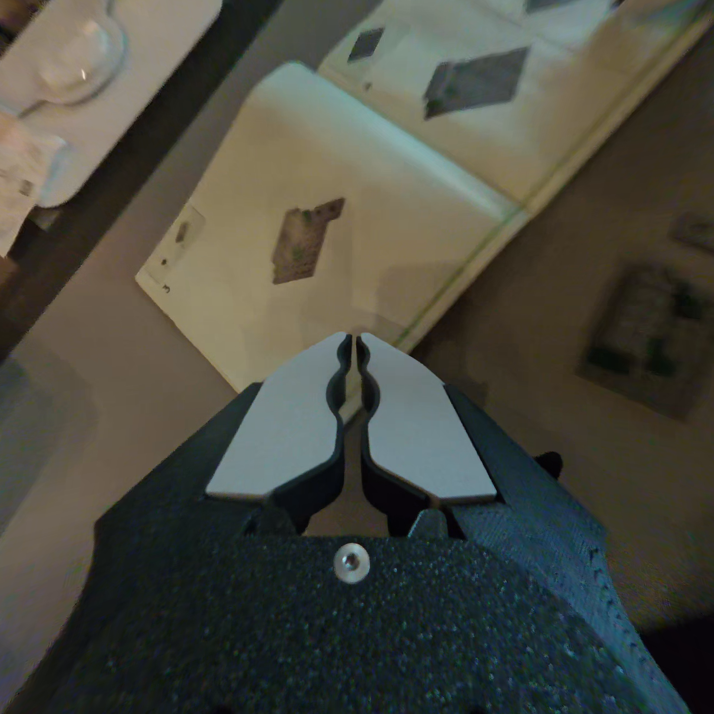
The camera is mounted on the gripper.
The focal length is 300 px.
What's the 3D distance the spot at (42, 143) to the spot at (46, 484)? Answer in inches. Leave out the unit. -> 9.8
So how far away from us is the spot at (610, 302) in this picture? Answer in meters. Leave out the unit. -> 0.158
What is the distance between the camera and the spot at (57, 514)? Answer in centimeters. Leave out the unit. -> 19.2
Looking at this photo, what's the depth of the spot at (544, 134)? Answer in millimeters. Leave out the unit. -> 174
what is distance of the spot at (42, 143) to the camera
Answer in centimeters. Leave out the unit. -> 22.6
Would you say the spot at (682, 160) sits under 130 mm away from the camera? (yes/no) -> No
